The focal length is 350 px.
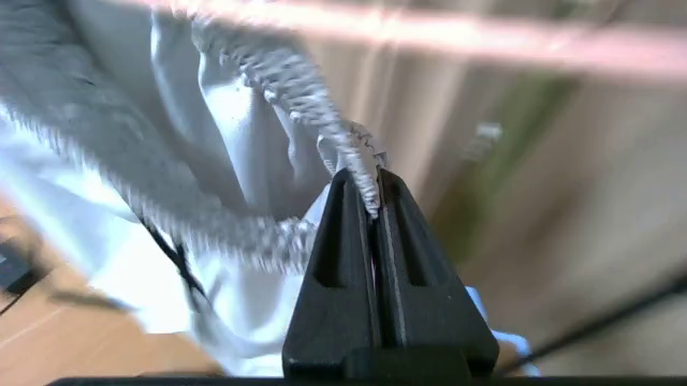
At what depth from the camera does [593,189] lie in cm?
62.1

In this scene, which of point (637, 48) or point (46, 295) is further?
point (46, 295)

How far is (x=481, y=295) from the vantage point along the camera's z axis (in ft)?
3.56

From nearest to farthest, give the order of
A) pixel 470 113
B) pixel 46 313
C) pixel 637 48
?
pixel 637 48
pixel 470 113
pixel 46 313

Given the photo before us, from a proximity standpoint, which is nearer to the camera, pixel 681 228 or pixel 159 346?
pixel 681 228

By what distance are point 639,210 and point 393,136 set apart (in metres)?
0.52

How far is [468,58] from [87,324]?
3.827 ft

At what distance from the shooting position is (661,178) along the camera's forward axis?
1.752ft

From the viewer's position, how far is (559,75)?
1.776 ft

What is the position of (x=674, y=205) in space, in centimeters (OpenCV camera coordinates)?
(53.1, 1.9, 54.6)

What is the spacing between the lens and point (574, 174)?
0.63 metres

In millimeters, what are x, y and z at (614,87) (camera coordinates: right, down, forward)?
(397, -154, 499)

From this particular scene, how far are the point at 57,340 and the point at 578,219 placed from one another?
4.286 ft

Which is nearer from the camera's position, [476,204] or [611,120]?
[611,120]

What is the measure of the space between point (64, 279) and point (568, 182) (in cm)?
133.7

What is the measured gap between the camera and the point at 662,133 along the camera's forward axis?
495 mm

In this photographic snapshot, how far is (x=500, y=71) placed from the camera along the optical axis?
1.995ft

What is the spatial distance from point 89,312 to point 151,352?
0.753 feet

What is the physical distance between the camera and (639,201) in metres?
0.58

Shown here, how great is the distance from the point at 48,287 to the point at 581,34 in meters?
1.40

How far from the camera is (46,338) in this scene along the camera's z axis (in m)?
0.93

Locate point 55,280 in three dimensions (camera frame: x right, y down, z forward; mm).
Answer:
(-850, 260, 1024)

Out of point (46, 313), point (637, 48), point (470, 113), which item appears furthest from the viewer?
point (46, 313)
